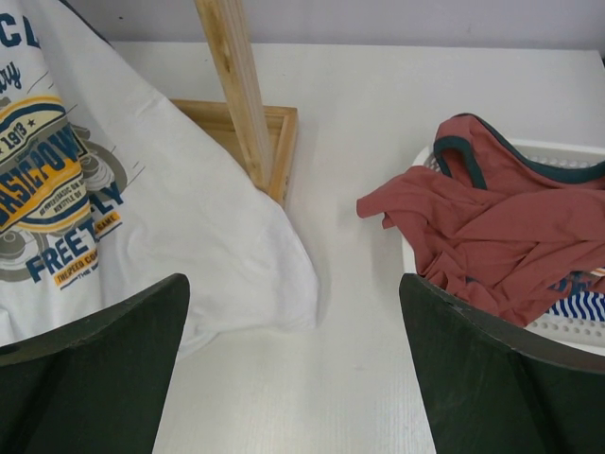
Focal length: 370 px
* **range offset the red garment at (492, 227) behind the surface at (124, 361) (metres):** 0.339
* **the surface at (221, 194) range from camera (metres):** 0.452
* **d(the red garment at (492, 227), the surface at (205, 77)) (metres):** 0.507
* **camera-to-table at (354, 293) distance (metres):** 0.467
